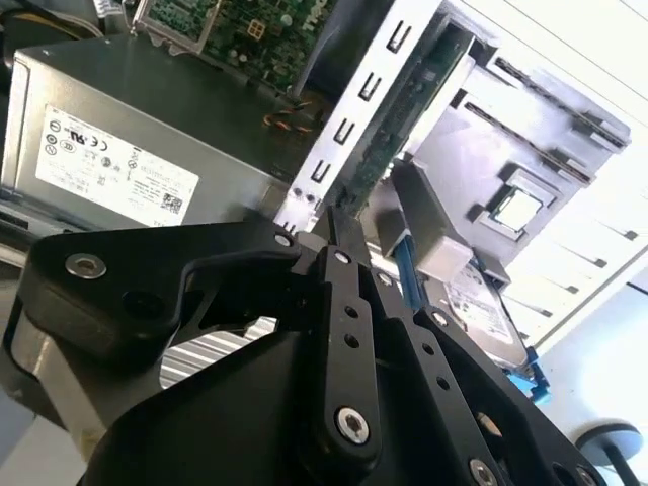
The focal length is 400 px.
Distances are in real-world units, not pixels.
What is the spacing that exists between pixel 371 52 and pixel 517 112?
0.223m

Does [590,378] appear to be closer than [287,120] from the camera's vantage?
No

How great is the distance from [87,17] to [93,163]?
0.574ft

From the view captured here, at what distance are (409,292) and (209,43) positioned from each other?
0.798ft

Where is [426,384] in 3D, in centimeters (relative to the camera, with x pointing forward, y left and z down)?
(7.8, -2.0, 2.8)

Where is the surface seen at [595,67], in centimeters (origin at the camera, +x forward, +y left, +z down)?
(32.2, -22.1, -14.2)

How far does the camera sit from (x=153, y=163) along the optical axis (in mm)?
207

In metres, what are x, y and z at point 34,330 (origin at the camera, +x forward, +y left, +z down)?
(0.069, 0.050, 0.015)

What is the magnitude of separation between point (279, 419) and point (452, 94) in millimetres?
250

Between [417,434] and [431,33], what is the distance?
0.288 meters

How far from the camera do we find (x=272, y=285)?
11.1 centimetres

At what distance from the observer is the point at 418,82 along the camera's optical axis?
28.5 centimetres

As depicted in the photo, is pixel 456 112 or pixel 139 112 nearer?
pixel 139 112

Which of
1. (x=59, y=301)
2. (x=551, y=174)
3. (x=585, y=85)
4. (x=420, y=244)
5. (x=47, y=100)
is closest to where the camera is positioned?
(x=59, y=301)

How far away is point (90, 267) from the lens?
0.235 ft

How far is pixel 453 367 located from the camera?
0.340 feet

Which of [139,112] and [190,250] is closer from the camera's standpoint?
[190,250]

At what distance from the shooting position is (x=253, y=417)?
0.211 feet

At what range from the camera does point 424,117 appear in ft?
0.877

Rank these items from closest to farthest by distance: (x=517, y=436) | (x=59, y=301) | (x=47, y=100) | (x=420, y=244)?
(x=59, y=301) < (x=517, y=436) < (x=47, y=100) < (x=420, y=244)

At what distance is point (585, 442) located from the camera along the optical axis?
72.48 inches

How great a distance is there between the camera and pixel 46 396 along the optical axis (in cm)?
7.3

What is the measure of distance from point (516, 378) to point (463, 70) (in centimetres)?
21.4
